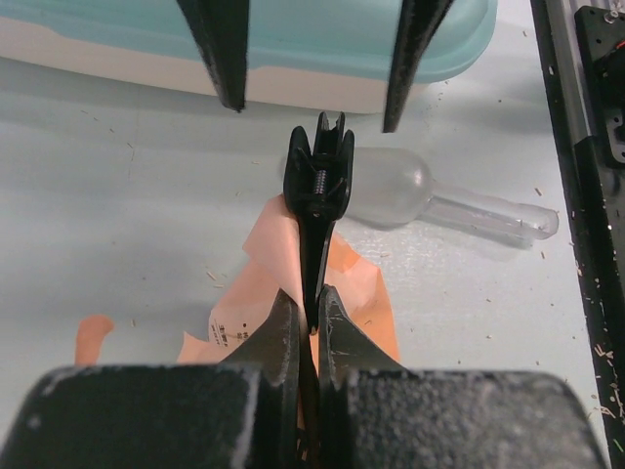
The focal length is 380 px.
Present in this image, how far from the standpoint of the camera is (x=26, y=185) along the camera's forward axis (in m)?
0.28

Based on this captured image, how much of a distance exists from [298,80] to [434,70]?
9.4 centimetres

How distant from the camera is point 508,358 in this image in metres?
0.31

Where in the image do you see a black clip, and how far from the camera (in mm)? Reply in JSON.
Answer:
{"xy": [317, 181], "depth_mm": 142}

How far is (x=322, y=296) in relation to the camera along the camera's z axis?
0.406 feet

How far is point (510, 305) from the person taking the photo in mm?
325

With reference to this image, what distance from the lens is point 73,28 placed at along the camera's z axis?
22.6 centimetres

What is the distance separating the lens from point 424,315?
308mm

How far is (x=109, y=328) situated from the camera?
0.26 m

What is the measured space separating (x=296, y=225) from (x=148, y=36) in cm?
17.5

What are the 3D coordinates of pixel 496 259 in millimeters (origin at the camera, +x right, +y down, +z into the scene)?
(159, 19, 335)

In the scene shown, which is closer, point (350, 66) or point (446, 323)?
point (350, 66)

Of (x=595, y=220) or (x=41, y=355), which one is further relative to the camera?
(x=595, y=220)

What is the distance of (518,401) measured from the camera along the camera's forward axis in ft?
0.11

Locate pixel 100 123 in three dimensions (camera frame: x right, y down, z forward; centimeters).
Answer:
(-17.2, -9.1, 30.2)

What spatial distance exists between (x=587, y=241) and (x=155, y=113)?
41.9cm

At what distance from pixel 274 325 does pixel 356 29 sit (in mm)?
213

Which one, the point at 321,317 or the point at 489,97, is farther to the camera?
the point at 489,97
